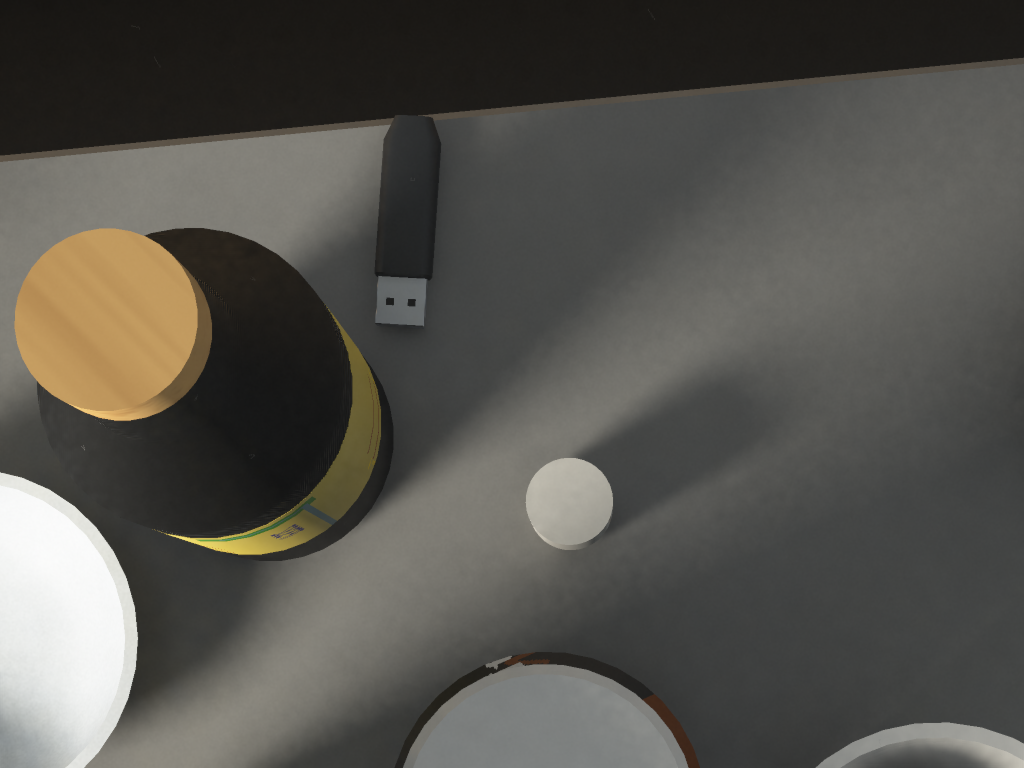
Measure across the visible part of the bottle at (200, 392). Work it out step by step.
True size ~ 5.9 cm
Edges: (155, 529), (251, 240)
Size in the image = sqrt((251 - 155)**2 + (529 - 240)**2) = 305 px
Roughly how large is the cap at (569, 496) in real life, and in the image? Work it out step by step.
True size ~ 2.1 cm
Edges: (569, 458), (569, 549)
Size in the image = 549 - 458 = 91 px
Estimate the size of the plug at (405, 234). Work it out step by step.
True size ~ 5.2 cm
Edges: (399, 326), (413, 116)
Size in the image = sqrt((413 - 399)**2 + (326 - 116)**2) = 210 px
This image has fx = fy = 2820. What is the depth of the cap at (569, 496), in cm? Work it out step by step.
Depth = focal length * true size / size in the image = 2820 * 2.1 / 91 = 65.1 cm
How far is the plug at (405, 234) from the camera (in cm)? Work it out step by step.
Depth = focal length * true size / size in the image = 2820 * 5.2 / 210 = 69.8 cm
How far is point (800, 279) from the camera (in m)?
0.69
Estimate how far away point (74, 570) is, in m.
0.68
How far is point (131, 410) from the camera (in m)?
0.46
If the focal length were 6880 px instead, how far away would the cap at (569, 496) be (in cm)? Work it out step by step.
Depth = focal length * true size / size in the image = 6880 * 2.1 / 91 = 158.8 cm
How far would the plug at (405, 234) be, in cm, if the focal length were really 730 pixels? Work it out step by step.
Depth = focal length * true size / size in the image = 730 * 5.2 / 210 = 18.1 cm
